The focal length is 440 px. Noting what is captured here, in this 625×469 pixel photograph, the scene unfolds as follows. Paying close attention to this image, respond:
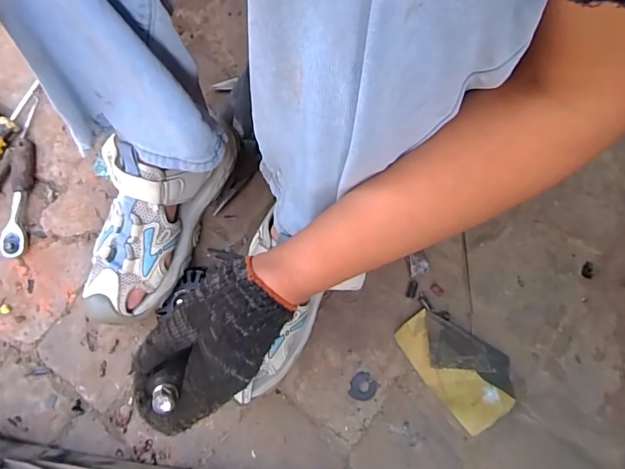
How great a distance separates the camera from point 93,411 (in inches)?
19.45

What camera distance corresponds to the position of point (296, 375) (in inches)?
19.60

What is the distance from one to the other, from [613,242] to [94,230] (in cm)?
63.3

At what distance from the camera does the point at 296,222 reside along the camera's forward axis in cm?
37.4

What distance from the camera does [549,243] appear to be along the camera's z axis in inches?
20.82

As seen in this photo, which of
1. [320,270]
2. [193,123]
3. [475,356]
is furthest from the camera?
[475,356]

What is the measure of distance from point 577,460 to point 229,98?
579 mm

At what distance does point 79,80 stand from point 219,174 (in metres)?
0.192

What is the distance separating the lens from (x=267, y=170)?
0.434 meters

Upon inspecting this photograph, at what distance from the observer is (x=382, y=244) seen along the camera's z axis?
0.881ft

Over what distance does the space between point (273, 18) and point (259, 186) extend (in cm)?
34.9

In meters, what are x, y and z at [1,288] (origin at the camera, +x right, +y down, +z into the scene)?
(-0.379, 0.065, 0.535)

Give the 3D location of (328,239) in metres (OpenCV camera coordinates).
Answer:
(0.010, 0.003, 0.281)

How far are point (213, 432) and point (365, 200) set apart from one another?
348 millimetres

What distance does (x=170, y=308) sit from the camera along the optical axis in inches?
19.64

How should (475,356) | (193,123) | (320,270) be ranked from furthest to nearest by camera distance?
(475,356)
(193,123)
(320,270)

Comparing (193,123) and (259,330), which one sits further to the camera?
(193,123)

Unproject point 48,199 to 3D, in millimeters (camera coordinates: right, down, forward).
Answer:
(-336, -44, 560)

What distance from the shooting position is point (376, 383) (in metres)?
0.498

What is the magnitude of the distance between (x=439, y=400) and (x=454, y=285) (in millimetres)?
131

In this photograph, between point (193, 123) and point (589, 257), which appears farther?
point (589, 257)

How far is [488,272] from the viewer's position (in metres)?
0.522

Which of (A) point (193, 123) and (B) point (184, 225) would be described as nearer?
(A) point (193, 123)
